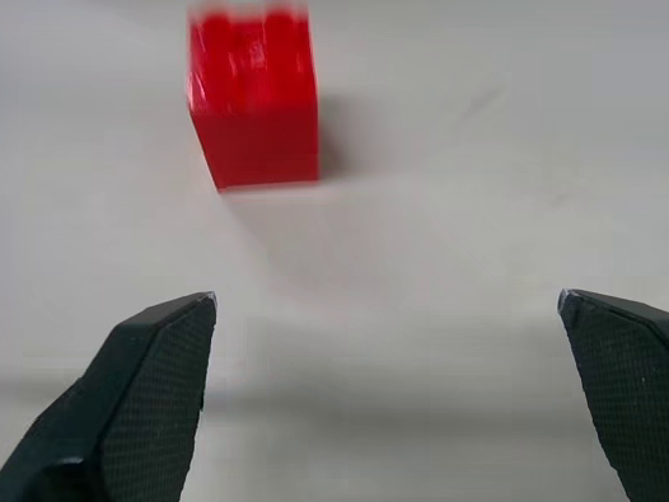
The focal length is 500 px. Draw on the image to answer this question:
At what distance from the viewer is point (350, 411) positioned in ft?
0.360

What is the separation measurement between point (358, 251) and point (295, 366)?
3.5 cm

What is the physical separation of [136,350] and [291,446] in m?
0.046

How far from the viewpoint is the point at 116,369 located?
0.219ft

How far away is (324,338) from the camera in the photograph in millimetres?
120

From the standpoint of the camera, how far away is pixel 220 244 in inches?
5.23

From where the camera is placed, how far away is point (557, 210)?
0.455 feet

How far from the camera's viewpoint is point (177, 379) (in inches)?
3.10

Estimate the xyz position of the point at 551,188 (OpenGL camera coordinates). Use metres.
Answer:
(0.061, 0.017, -0.142)

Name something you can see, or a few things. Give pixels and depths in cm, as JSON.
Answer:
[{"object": "red cube", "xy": [255, 94], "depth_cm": 11.5}]

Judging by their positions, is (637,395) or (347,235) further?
(347,235)

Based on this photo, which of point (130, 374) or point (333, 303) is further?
point (333, 303)

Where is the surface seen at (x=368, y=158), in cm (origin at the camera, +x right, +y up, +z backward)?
(1.0, 2.6, -14.5)

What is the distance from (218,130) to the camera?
0.121 metres

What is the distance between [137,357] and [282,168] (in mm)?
78

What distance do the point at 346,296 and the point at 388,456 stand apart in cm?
3.9

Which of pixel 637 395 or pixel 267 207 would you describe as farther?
pixel 267 207

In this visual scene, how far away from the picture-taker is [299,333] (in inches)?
4.74
